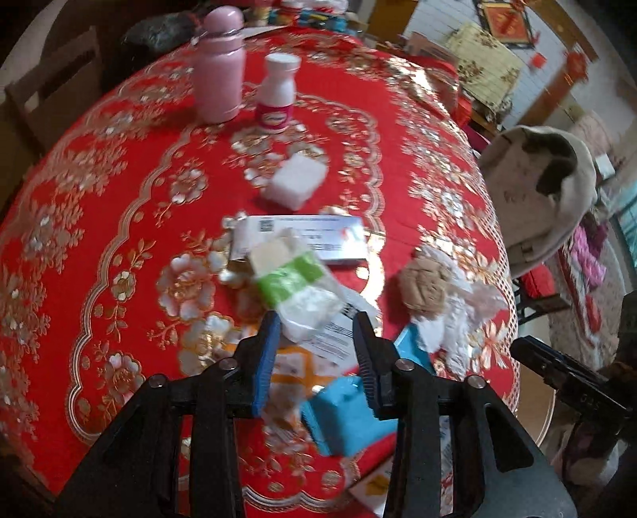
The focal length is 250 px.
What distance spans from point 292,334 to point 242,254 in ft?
0.26

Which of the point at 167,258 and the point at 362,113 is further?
the point at 362,113

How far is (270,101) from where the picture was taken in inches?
9.90

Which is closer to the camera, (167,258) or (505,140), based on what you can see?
(167,258)

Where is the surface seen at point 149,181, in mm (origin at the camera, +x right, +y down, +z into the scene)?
(-188, -89, 222)

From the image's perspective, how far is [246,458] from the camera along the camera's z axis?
0.461ft

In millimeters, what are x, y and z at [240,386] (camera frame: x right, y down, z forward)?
(-25, 42, 72)

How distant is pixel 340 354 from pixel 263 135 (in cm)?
27.9

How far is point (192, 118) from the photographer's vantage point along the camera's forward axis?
0.924 ft

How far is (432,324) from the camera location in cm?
21.1

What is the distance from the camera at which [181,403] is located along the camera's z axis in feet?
0.20

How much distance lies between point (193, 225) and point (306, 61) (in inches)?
21.28

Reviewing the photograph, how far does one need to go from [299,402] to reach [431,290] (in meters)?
0.15

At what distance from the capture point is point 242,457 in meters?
0.14

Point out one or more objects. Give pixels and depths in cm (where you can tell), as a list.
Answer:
- flat white medicine box (307, 239)
- small white block (297, 181): 23.0 cm
- white pill bottle (279, 94): 24.6 cm
- blue packet (346, 414): 15.2 cm
- red floral tablecloth (120, 167): 21.9 cm
- pink flask (218, 66): 20.6 cm

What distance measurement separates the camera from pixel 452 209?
32.9 centimetres

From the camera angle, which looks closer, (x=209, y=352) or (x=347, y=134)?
(x=209, y=352)

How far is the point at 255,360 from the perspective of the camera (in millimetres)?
83
